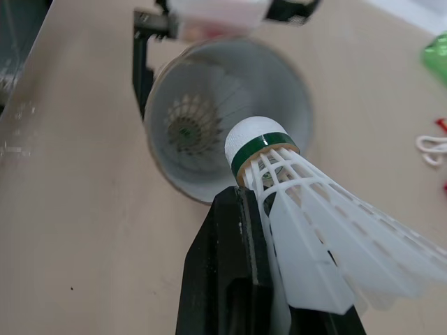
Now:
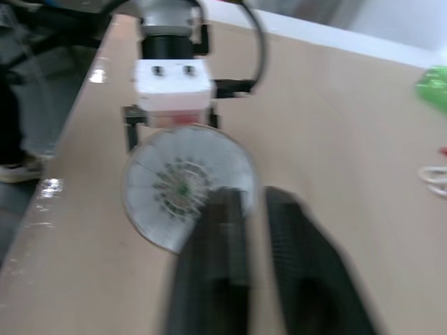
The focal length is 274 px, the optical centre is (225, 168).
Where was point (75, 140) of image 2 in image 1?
[51, 52]
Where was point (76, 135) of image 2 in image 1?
[53, 46]
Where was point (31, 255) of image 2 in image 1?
[1, 188]
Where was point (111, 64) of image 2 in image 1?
out of view
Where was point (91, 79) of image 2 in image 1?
out of view
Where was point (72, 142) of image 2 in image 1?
[48, 53]
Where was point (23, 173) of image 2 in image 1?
out of view
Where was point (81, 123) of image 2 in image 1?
[59, 32]
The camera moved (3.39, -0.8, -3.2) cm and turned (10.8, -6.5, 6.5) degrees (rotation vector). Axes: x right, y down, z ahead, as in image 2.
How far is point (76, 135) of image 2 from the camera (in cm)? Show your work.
Same point in image 1: (53, 46)
Lens distortion: small
With the camera's turn undone = (53, 46) rotated by (-10.8, 6.5, -6.5) degrees = (93, 125)
Shift in x = 93 − 76 = 17 px
Pixels from centre = 93 − 225 = -132 px
Depth = (focal length × move right − pixels from centre × move ahead) ÷ shift = (274 × 3.39 − (-132) × (-3.2)) ÷ 17 = (928.86 − 422.4) ÷ 17 = 506.46 ÷ 17 = 29.8 cm
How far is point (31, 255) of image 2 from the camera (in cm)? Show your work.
Same point in image 1: (1, 188)
Lens distortion: too large to triangulate
Estimated depth ≈ 21.9 cm
